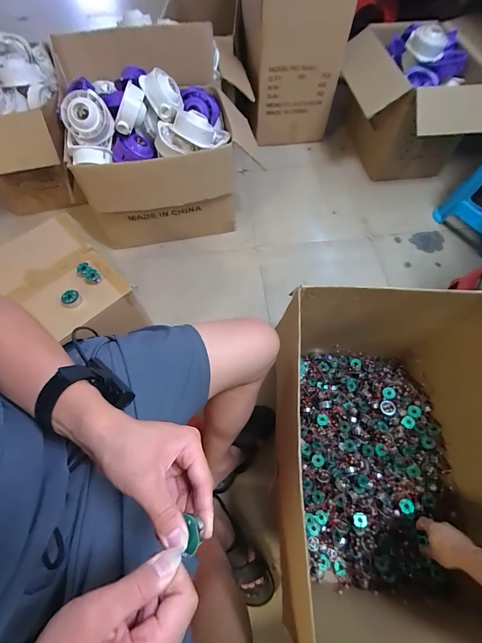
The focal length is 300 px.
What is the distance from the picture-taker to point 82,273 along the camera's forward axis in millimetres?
729

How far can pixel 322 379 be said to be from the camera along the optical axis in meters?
0.998

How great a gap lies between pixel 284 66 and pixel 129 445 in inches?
67.78

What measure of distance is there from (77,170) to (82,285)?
47.0cm

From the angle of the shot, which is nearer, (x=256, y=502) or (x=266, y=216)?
(x=256, y=502)

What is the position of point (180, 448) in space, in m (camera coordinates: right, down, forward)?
(-0.057, 0.120, 0.284)

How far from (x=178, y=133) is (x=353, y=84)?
0.989 m

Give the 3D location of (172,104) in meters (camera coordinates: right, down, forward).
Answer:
(-0.224, -0.709, 0.985)

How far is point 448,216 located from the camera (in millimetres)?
1372

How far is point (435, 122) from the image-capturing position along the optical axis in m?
1.177

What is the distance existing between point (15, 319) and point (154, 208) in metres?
0.863

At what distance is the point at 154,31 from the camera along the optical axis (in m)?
1.031

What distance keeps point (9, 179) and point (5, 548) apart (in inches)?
56.85

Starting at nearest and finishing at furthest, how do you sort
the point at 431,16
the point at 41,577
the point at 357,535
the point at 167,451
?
1. the point at 167,451
2. the point at 41,577
3. the point at 357,535
4. the point at 431,16

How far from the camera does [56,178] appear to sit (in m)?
1.262

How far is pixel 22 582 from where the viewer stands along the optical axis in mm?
320

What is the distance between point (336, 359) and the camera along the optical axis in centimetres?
101.4

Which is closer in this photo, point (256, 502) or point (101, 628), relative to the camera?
point (101, 628)

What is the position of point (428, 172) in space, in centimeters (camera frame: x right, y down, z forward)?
(95.0, -75.8, 152.6)

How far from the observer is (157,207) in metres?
1.085

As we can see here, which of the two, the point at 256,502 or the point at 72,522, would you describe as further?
the point at 256,502

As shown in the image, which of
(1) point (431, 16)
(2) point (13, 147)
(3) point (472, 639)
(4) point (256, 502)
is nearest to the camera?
(3) point (472, 639)

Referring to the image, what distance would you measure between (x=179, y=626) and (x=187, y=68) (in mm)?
1460
